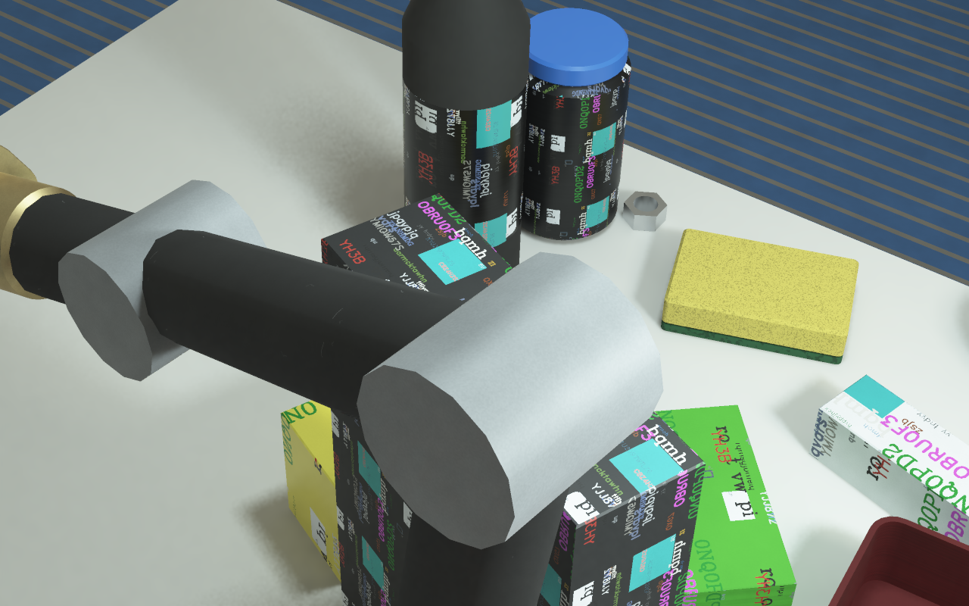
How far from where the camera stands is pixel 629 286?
108.8 cm

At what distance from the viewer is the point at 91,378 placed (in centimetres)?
101.6

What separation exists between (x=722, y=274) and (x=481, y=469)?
0.64m

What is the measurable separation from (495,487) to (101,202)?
0.76m

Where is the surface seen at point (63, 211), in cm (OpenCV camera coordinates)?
(-17.7, -3.8, 69.7)

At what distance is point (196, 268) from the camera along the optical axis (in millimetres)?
613

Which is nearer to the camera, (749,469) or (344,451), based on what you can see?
(344,451)

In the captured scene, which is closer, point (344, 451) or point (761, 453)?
point (344, 451)

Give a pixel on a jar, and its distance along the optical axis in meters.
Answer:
(574,123), 1.047 meters

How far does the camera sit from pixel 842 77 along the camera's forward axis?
2418mm

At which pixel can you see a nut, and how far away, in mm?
[644, 211], 1124 mm

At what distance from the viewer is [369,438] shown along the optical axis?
47.3 cm

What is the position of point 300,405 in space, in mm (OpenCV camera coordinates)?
(-99, 55, 893)

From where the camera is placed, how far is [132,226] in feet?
2.18

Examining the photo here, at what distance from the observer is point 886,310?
42.39 inches

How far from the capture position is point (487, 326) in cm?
45.1

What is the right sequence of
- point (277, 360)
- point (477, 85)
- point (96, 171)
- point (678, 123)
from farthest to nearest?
point (678, 123), point (96, 171), point (477, 85), point (277, 360)

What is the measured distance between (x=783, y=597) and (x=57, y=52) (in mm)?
1845

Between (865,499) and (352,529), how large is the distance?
1.043 feet
